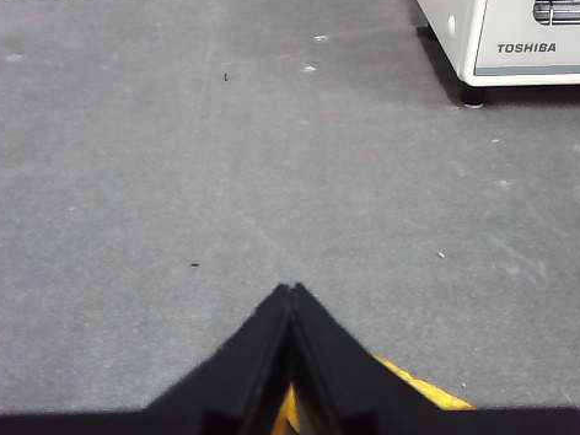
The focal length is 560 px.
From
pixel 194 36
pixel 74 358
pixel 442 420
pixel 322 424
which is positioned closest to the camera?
pixel 442 420

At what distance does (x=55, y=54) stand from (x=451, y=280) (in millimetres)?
454

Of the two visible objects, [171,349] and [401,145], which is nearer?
[171,349]

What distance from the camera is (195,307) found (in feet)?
0.93

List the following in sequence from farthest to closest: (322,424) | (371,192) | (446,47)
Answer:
(446,47) → (371,192) → (322,424)

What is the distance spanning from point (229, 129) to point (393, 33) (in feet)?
0.81

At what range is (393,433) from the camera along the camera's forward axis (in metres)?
0.06

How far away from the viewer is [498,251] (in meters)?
0.31

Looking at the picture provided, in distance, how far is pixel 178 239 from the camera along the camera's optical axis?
324 mm

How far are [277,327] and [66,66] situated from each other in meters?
0.49

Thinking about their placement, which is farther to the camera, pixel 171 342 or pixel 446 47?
pixel 446 47

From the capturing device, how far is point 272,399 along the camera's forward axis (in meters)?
0.10

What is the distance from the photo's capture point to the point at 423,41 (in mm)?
550

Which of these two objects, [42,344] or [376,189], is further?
[376,189]

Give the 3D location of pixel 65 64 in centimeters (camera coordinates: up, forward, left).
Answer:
(14.7, 53.0, 21.5)

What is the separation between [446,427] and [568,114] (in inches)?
16.84

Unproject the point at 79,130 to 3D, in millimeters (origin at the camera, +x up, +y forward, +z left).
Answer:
(67, 427, 162)

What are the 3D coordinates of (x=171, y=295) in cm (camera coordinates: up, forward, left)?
(-4.0, 29.0, 6.1)

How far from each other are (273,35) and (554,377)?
44.4 cm

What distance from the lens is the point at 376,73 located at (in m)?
0.49

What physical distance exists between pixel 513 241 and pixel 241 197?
163 mm

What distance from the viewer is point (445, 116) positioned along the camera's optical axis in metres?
0.43

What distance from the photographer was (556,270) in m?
0.29
